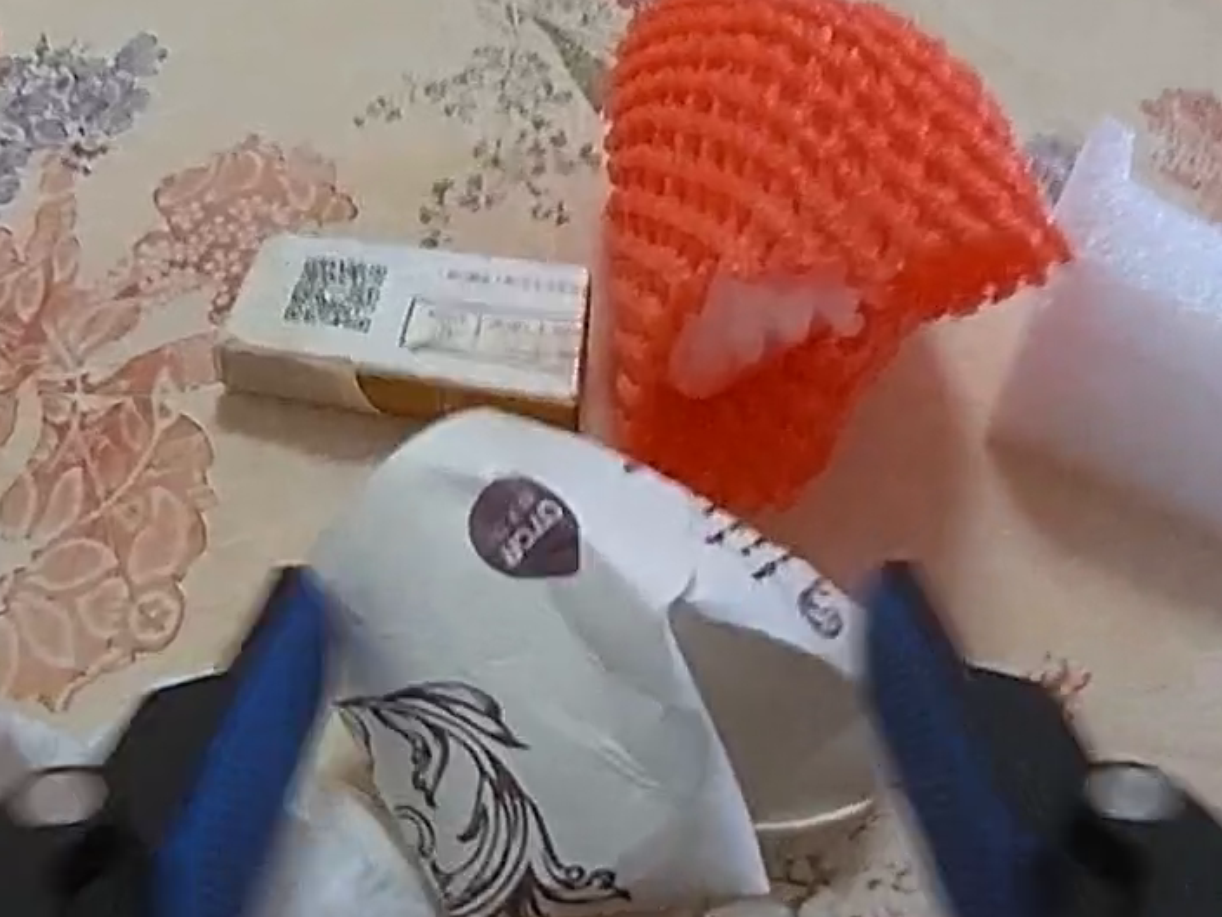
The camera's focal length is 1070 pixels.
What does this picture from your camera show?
Your open blue-and-black gripper is over a crumpled white paper item with dark printing, with a small white box, a bright orange-red mesh-textured object and a white foam-like block nearby on a floral-patterned surface.
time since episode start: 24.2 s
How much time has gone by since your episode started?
24.2 seconds
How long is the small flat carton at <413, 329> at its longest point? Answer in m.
~0.066 m
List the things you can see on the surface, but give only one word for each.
Box, netting, paper, foam
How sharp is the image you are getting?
It is rather soft and blurry, so the small print is hard to read.
